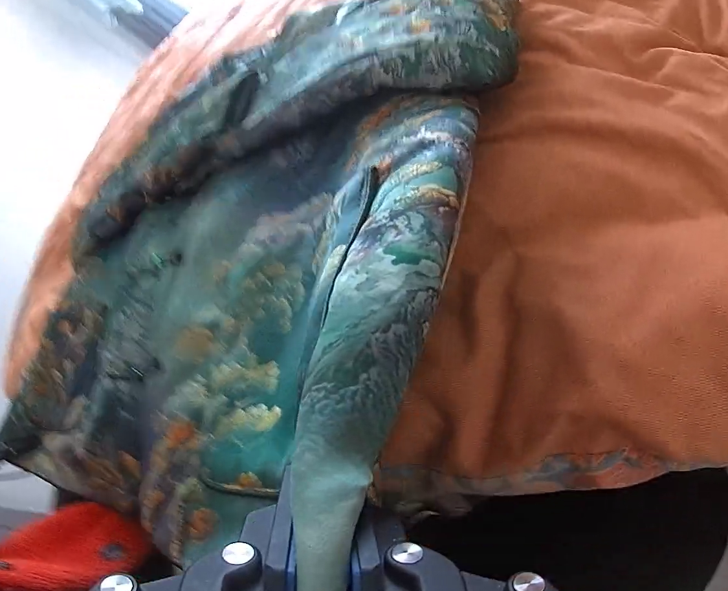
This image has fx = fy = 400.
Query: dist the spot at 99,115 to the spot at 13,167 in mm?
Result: 633 mm.
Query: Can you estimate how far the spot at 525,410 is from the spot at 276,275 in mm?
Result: 154 mm.
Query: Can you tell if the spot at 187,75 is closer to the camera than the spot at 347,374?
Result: No.
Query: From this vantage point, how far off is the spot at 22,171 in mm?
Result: 1358 mm.
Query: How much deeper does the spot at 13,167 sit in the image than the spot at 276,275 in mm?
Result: 1086 mm.
